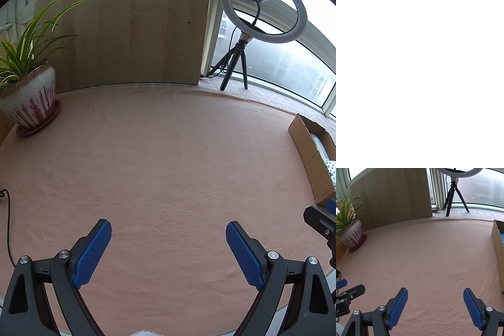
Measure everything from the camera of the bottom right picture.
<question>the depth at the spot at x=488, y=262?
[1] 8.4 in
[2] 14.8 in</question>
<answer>[1] 8.4 in</answer>
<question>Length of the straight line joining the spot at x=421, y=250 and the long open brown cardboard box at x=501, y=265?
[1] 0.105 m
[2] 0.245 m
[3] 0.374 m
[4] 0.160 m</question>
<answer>[2] 0.245 m</answer>
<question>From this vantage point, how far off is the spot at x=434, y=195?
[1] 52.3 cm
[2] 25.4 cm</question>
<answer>[1] 52.3 cm</answer>
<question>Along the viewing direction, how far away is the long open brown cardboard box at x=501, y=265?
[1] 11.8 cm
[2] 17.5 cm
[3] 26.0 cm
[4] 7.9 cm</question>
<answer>[2] 17.5 cm</answer>
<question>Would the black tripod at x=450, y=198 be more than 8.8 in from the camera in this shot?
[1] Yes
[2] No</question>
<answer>[1] Yes</answer>
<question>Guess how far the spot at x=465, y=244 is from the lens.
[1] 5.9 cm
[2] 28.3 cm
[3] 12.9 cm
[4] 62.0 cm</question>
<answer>[2] 28.3 cm</answer>
